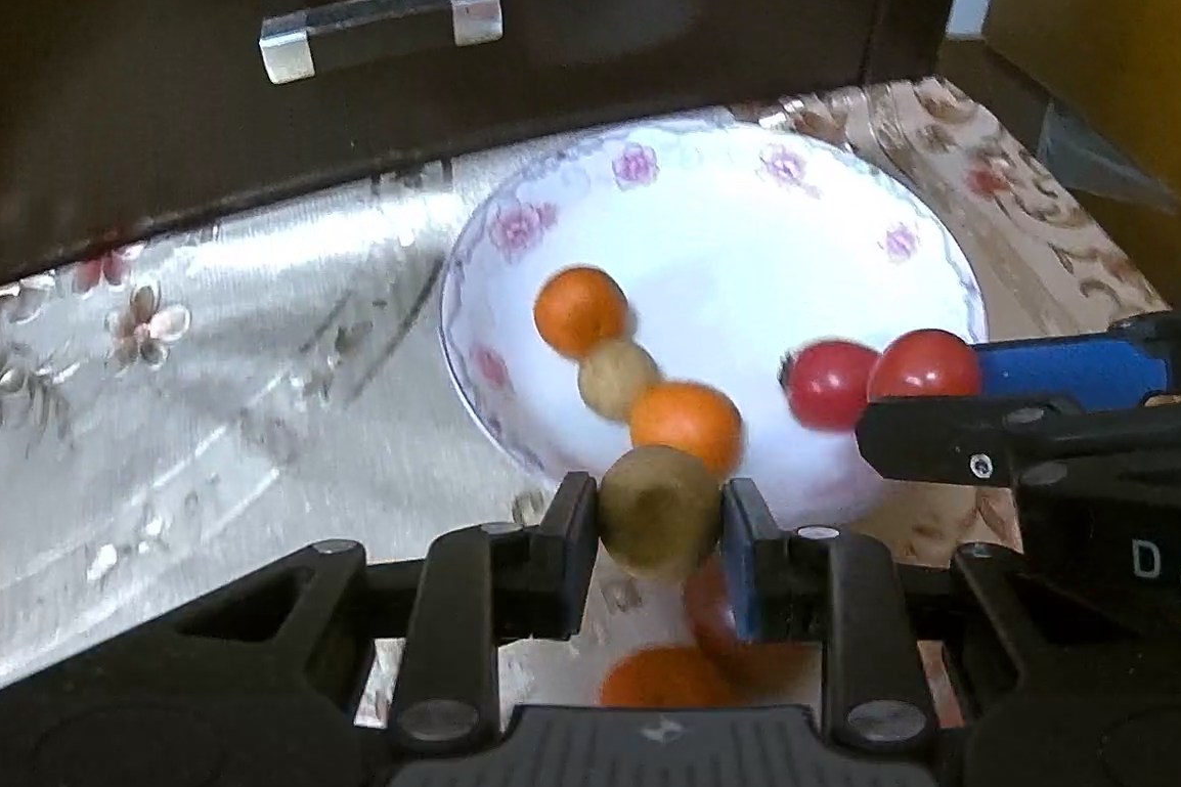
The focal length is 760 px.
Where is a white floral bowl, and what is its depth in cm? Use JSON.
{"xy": [747, 241], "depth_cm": 30.1}
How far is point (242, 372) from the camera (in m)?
0.255
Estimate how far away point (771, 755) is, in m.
0.054
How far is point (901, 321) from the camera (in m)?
0.268
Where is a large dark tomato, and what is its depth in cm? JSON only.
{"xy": [923, 361], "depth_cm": 16.9}
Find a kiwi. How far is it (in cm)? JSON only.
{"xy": [656, 494], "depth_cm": 14.7}
